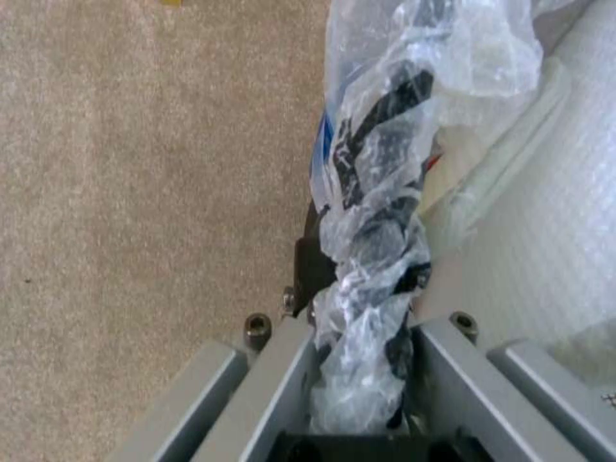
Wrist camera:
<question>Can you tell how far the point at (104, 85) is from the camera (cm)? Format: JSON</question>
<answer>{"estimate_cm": 38.7}</answer>
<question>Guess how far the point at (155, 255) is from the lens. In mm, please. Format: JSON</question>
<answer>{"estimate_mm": 378}</answer>
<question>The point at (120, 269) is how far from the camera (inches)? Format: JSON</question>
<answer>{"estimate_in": 14.6}</answer>
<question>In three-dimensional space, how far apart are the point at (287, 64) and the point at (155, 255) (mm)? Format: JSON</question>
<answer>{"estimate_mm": 251}</answer>
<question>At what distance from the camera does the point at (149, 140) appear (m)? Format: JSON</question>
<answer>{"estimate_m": 0.388}</answer>
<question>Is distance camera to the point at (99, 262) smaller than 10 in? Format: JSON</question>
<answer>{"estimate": false}</answer>
